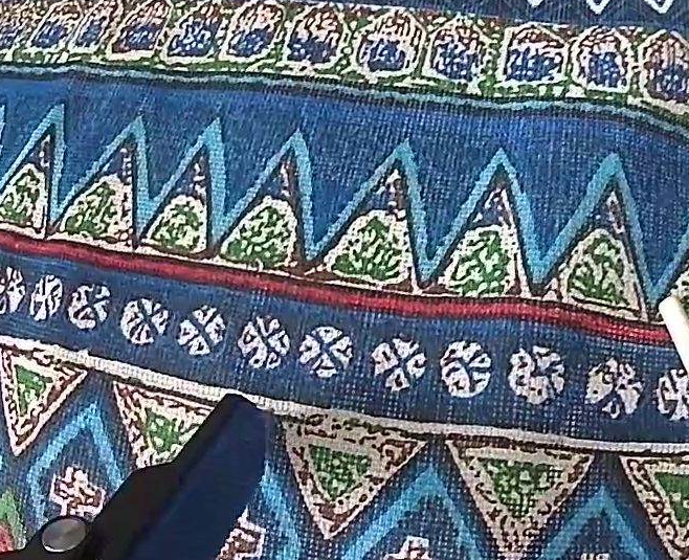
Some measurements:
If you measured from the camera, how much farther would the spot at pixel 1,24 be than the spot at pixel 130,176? about 1.2 inches
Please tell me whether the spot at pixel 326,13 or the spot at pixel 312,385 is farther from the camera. the spot at pixel 326,13
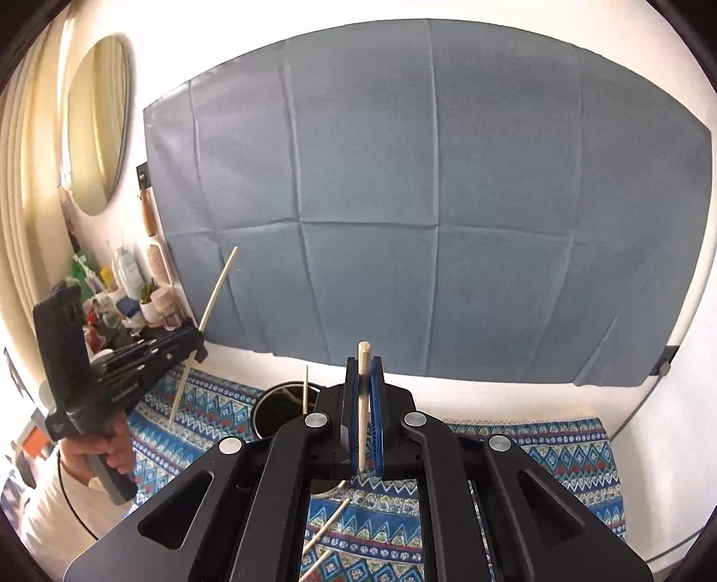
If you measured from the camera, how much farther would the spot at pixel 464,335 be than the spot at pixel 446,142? about 5.6 inches
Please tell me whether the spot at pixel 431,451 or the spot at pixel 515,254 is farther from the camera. the spot at pixel 515,254
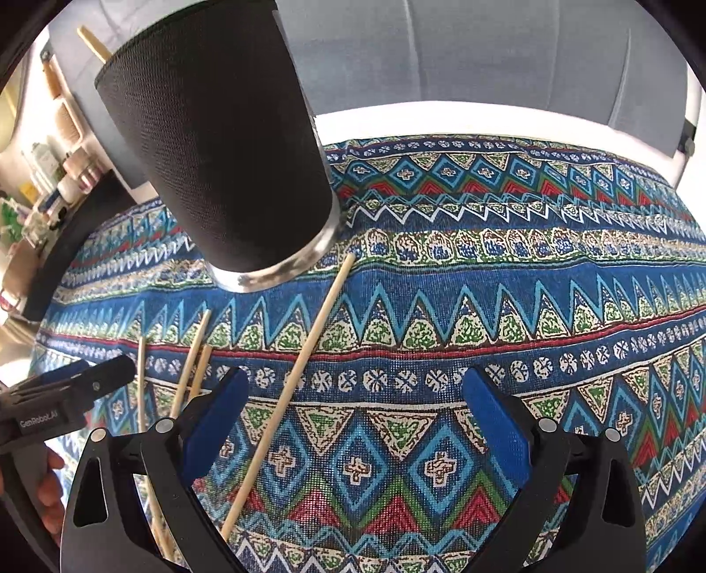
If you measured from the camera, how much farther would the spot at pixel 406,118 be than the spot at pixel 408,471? about 7.5 inches
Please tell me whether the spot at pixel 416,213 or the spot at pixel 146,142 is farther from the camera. the spot at pixel 416,213
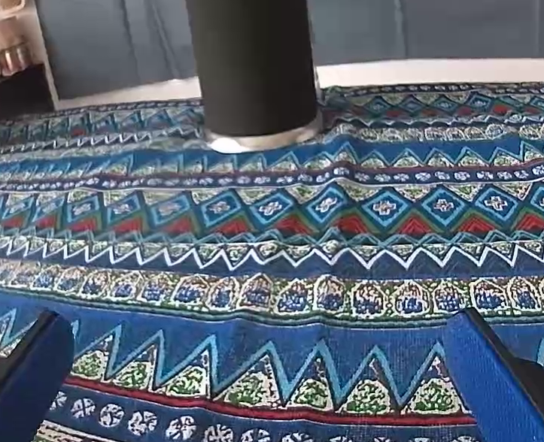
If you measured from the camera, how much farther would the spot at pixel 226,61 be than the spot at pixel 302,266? about 5.1 inches
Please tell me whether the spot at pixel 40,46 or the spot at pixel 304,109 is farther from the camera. the spot at pixel 40,46
